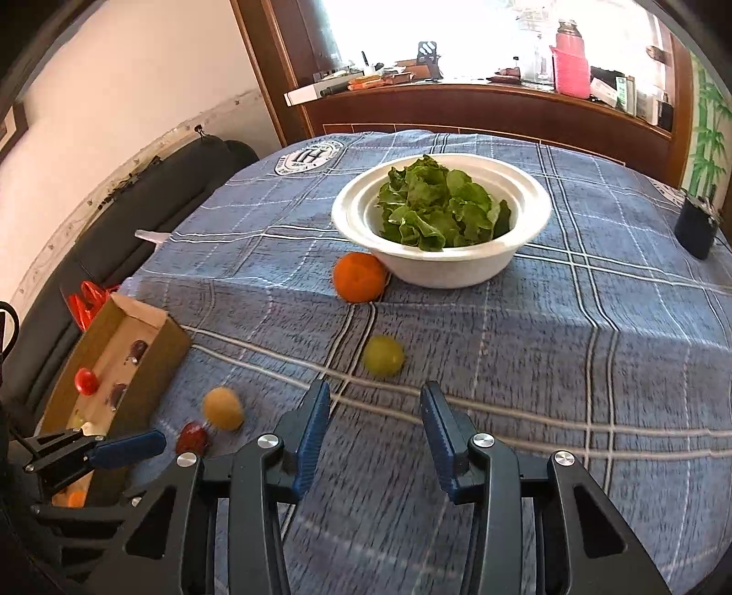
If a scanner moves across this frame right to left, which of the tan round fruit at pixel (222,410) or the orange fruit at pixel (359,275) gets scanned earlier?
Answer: the orange fruit
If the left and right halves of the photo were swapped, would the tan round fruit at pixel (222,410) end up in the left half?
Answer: no
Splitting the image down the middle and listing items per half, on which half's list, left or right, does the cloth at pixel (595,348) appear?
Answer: right
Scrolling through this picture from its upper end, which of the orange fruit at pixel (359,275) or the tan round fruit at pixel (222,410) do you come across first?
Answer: the orange fruit
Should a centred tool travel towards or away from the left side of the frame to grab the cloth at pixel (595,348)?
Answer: away from
